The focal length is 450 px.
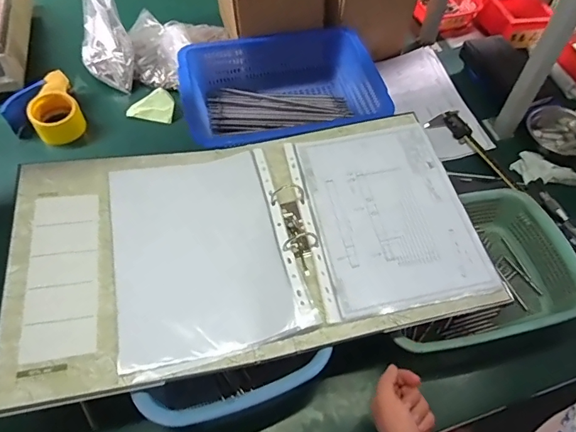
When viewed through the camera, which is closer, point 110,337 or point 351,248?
point 110,337

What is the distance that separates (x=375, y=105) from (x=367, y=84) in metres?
0.052

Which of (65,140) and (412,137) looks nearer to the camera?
(412,137)

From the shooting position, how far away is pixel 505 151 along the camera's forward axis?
0.837m

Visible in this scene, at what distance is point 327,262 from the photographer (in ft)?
1.953

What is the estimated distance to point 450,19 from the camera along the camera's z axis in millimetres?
1075

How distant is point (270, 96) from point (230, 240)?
39.5 cm

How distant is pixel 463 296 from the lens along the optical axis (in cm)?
55.5

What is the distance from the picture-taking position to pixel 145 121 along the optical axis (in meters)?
0.877

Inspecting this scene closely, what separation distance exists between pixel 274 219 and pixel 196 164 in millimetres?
158

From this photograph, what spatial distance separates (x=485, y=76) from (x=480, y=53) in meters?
0.047

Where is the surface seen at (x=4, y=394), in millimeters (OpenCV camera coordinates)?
(-295, 185, 475)

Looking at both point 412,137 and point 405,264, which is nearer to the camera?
point 405,264

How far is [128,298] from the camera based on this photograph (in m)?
0.554

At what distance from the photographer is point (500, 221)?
0.701 m

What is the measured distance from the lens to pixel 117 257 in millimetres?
586

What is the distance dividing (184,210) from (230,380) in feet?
0.777

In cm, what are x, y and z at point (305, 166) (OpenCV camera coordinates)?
(2.7, -7.7, 68.3)

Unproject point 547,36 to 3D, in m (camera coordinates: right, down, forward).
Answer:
(0.425, -0.295, 0.717)

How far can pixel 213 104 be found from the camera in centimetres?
87.7

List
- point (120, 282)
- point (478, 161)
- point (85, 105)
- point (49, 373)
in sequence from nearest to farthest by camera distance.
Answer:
point (49, 373)
point (120, 282)
point (478, 161)
point (85, 105)

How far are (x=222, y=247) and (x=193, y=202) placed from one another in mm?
86

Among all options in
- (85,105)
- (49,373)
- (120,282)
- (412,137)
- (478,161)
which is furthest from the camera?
(85,105)
